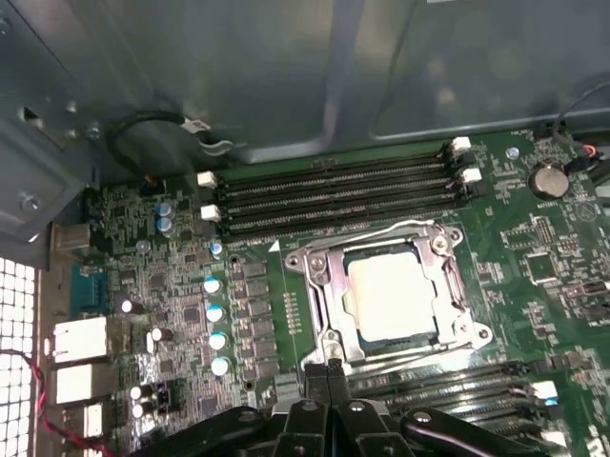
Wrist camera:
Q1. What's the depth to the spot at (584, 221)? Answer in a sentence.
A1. The camera sees the spot at (584, 221) at a depth of 8.8 inches.

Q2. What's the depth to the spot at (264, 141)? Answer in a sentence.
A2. The camera sees the spot at (264, 141) at a depth of 8.5 inches.

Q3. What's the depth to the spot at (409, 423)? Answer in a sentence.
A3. The camera sees the spot at (409, 423) at a depth of 4.2 inches.

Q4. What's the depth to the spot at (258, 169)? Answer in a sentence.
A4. The camera sees the spot at (258, 169) at a depth of 8.9 inches.

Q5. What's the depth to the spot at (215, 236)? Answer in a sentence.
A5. The camera sees the spot at (215, 236) at a depth of 7.8 inches.

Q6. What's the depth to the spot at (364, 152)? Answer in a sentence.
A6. The camera sees the spot at (364, 152) at a depth of 9.1 inches.

